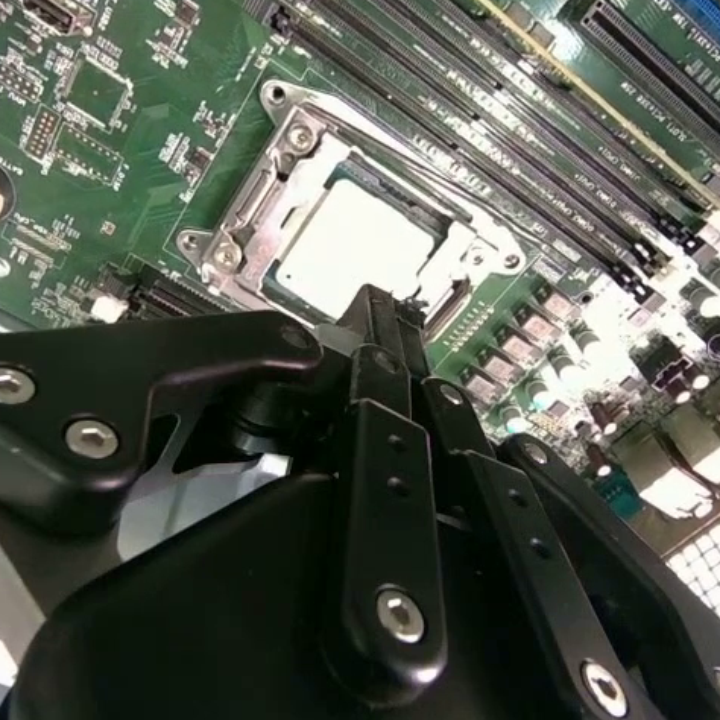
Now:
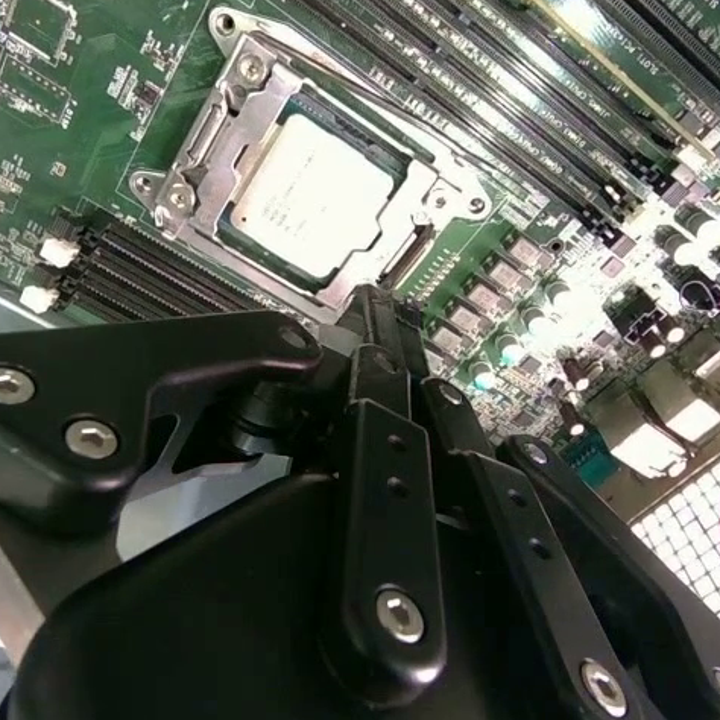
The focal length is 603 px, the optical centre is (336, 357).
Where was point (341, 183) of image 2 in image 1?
[383, 242]
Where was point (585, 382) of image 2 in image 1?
[613, 426]
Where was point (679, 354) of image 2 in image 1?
[702, 398]
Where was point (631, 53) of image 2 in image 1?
[661, 122]
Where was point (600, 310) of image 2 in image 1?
[627, 357]
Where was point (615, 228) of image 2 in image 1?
[646, 285]
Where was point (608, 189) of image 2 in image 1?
[638, 247]
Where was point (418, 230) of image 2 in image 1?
[455, 284]
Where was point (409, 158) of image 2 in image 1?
[449, 219]
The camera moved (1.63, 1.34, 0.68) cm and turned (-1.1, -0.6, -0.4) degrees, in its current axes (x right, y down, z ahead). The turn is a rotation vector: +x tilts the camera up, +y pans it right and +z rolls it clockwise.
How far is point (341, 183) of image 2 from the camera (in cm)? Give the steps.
In image 1: (383, 242)
Lens distortion: small
Without the rotation = (383, 242) rotated by (1.1, 0.6, 0.4) degrees = (390, 230)
Parallax in x = 390 - 341 = 49 px
Pixels from centre = 390 - 336 = 54 px
Depth = (focal length * move right - pixels from centre * move ahead) / parallax = (603 * 1.63 - 54 * 0.68) / 49 = (982.89 - 36.72) / 49 = 946.17 / 49 = 19.3 cm
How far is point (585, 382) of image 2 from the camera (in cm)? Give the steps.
In image 1: (613, 426)
Lens distortion: small
Without the rotation = (613, 426) rotated by (1.1, 0.6, 0.4) degrees = (620, 417)
Parallax in x = 620 - 585 = 35 px
Pixels from centre = 620 - 336 = 284 px
Depth = (focal length * move right - pixels from centre * move ahead) / parallax = (603 * 1.63 - 284 * 0.68) / 35 = (982.89 - 193.12) / 35 = 789.77 / 35 = 22.6 cm
